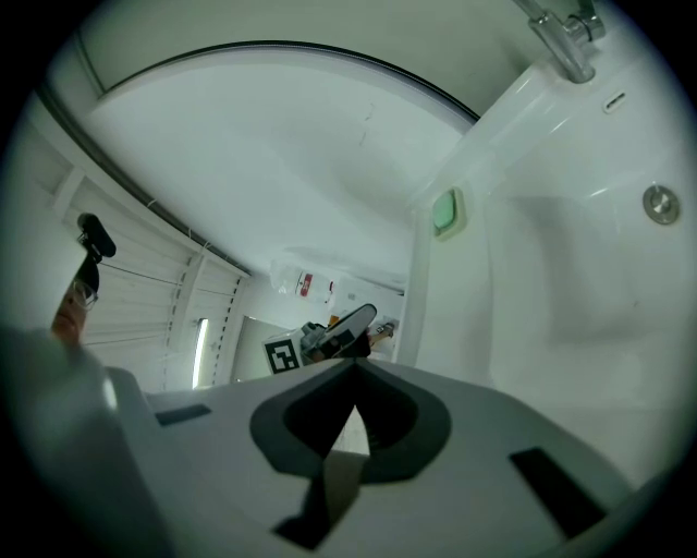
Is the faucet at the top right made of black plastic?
No, it's shiny silver metal.
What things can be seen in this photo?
Basin, faucet, drain, green soap, soap dish, gripper, black-and-white marker, light tube, part of a person
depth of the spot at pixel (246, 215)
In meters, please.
0.848 meters.
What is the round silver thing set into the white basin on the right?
It is the basin's drain.
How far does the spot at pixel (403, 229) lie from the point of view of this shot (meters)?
0.647 meters.
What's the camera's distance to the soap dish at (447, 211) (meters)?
0.327 meters.
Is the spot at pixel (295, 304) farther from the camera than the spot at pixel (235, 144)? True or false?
True.
